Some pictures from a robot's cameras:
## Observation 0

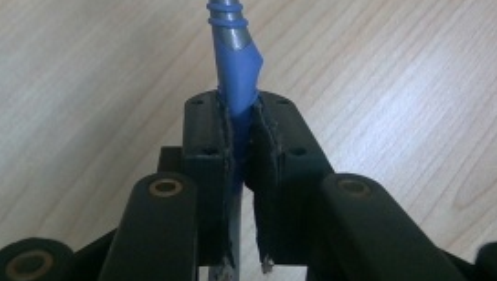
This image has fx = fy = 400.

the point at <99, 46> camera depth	15.4 cm
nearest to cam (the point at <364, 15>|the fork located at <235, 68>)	The fork located at <235, 68>
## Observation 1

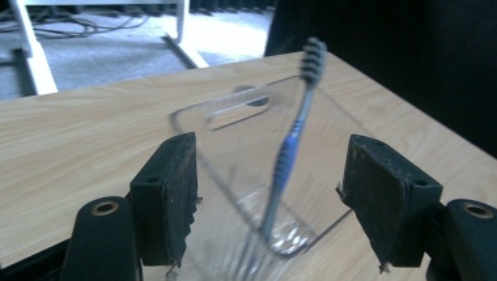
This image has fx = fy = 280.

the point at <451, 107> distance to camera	111.3 cm
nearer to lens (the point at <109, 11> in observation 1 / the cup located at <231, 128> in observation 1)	The cup located at <231, 128> in observation 1
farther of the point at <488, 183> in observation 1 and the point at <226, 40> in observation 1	The point at <226, 40> in observation 1
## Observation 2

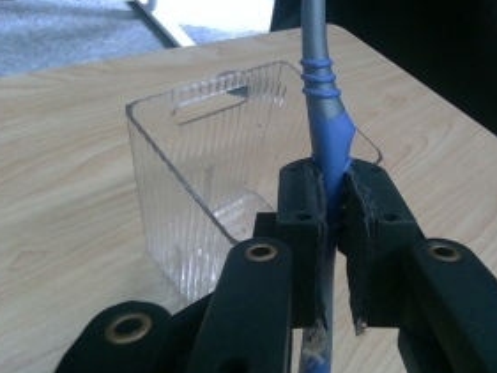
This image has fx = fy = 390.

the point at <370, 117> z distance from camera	42.8 cm
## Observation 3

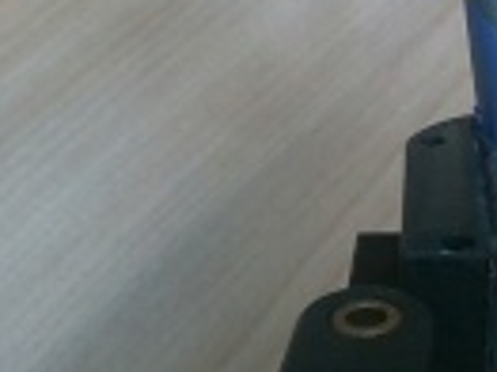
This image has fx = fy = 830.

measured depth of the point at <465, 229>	8.1 cm
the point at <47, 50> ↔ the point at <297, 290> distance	8.1 cm
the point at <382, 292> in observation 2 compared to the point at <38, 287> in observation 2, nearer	The point at <382, 292> in observation 2
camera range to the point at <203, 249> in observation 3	19.0 cm
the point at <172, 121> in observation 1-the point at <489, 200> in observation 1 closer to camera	The point at <172, 121> in observation 1
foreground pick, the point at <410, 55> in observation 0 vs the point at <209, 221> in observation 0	The point at <209, 221> in observation 0
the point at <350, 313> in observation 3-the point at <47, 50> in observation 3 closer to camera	The point at <350, 313> in observation 3
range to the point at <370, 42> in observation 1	130.3 cm
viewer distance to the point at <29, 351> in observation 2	22.0 cm
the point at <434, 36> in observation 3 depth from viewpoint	19.5 cm
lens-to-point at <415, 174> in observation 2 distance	37.5 cm
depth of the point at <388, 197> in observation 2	8.5 cm
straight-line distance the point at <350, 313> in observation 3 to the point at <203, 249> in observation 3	11.6 cm
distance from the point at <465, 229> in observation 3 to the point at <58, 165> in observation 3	13.4 cm
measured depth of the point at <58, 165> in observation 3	19.9 cm
